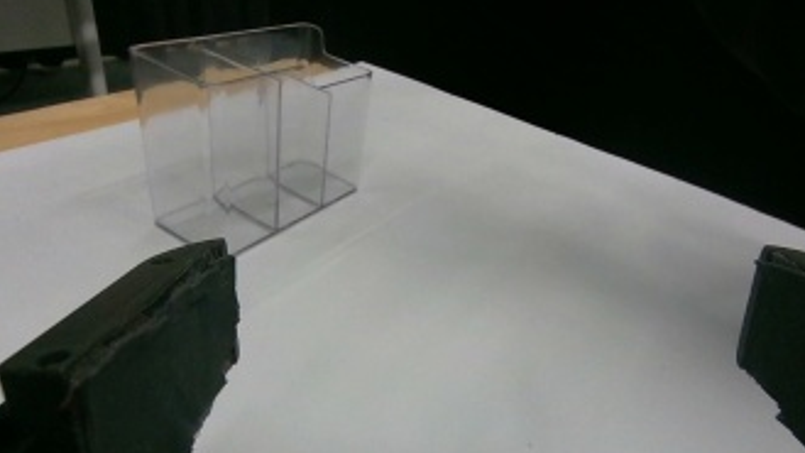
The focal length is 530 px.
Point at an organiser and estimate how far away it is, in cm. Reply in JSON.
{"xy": [253, 101], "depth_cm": 26.3}
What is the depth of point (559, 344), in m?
0.292
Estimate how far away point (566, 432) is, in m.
0.243
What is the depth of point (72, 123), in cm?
43.3
